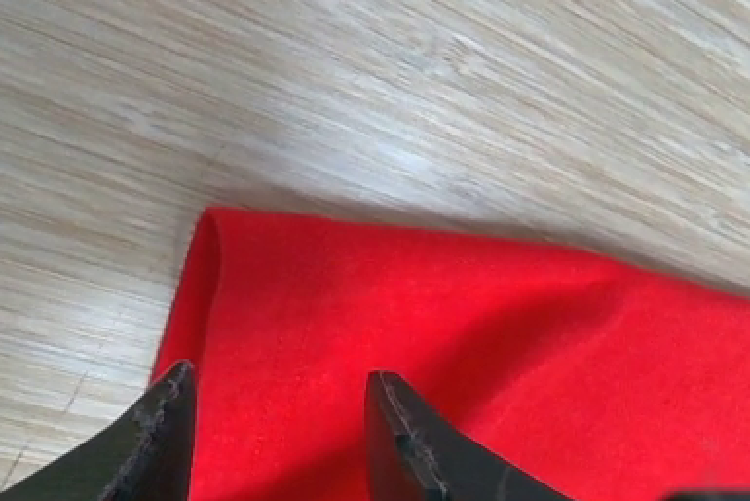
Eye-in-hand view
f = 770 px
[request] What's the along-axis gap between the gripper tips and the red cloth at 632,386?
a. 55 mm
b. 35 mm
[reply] b
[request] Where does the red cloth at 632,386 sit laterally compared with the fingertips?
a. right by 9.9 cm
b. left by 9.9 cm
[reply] a
